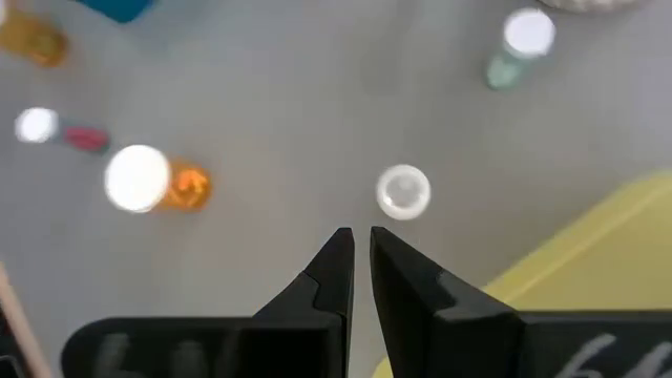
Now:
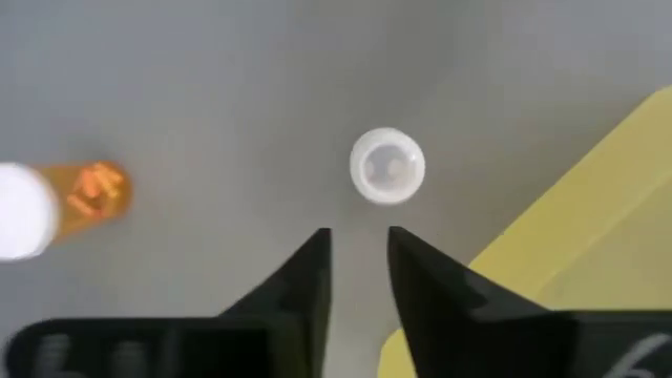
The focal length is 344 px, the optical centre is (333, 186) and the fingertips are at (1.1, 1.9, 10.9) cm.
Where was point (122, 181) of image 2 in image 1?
[206, 182]
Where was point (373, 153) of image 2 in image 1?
[394, 180]
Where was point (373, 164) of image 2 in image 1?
[392, 188]
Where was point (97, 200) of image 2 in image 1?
[185, 193]
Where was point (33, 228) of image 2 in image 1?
[150, 190]
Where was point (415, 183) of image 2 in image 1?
[422, 206]
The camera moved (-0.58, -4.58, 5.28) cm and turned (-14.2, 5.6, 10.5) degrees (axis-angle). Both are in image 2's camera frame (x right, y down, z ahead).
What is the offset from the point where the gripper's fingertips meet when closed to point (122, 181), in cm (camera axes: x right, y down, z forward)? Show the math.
Same point in image 1: (206, 182)
Lens distortion: small
Without the rotation = (206, 182) rotated by (14.2, -5.6, -10.5) degrees = (156, 122)
Disparity in y = 122 - 181 = -59 px
Pixels from centre = 122 - 186 = -64 px
Depth = (focal length · move down - pixels from centre · move ahead) / disparity = (344 · (-4.58) - (-64) · 5.28) / (-59) = (-1575.52 - (-337.92)) / (-59) = -1237.6 / (-59) = 21.0 cm
Right of the camera = (x - centre x) · depth / focal length = (122 - 333) · 21.0 / 344 = -12.9 cm
Down from the camera = (y - centre y) · depth / focal length = (181 - 186) · 21.0 / 344 = -0.3 cm
Offset = (right, down, depth) - fingertips = (-12.9, -0.3, 21.0) - (1.1, 1.9, 10.9) = (-14.0, -2.2, 10.1) cm
Between the fingers? no
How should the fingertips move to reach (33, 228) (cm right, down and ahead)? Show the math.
Same point in image 1: (150, 190)
Lens distortion: small
Without the rotation = (150, 190) rotated by (14.2, -5.6, -10.5) degrees = (97, 141)
Disparity in y = 141 - 228 = -87 px
Pixels from centre = 141 - 186 = -45 px
Depth = (focal length · move down - pixels from centre · move ahead) / disparity = (344 · (-4.58) - (-45) · 5.28) / (-87) = (-1575.52 - (-237.6)) / (-87) = -1337.92 / (-87) = 15.4 cm
Right of the camera ≈ -13.7 cm
Down from the camera ≈ 1.9 cm
Offset = (right, down, depth) - fingertips = (-13.7, 1.9, 15.4) - (1.1, 1.9, 10.9) = (-14.8, 0.0, 4.5) cm
Between the fingers? no
